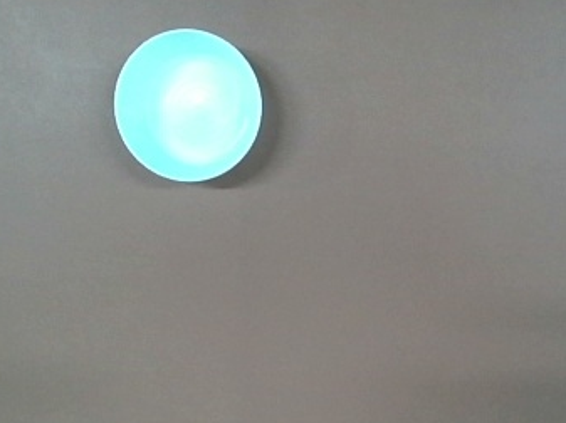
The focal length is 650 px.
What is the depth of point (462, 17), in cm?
54.0
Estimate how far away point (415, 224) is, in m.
0.571
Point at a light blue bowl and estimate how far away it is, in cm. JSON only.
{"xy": [187, 94], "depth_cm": 55.2}
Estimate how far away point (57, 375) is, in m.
0.609
